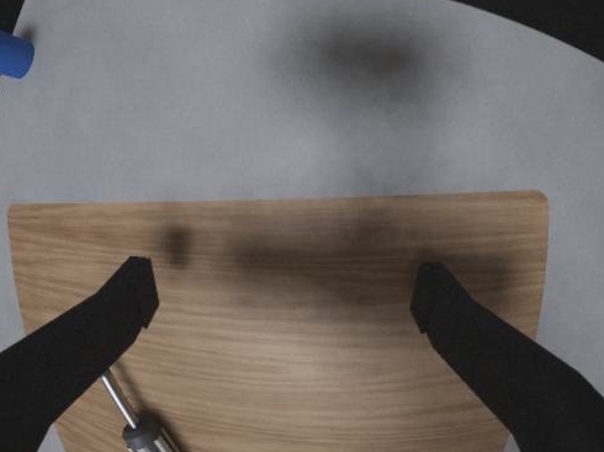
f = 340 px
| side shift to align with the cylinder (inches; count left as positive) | 6.9 |
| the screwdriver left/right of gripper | left |
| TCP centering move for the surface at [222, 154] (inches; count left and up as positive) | 1.1, 1.7 |
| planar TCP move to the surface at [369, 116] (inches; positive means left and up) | -1.4, 2.4 |
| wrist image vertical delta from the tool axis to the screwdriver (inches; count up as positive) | -4.0 |
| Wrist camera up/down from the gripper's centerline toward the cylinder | up |
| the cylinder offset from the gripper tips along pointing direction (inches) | 2.2 |
